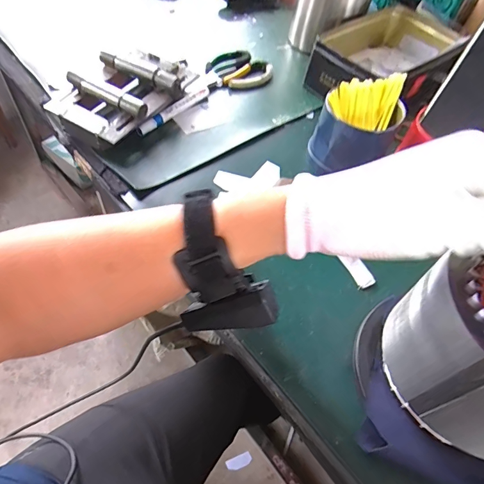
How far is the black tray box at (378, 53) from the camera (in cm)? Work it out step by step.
Edge pixels: (310, 53), (467, 41)
Real size ≈ 25.8 cm
Apparent size = sqrt((467 - 310)^2 + (53 - 41)^2) = 157 px
Focal length ≈ 370 px
Depth = focal length * real size / apparent size = 370 * 25.8 / 157 = 60.8 cm
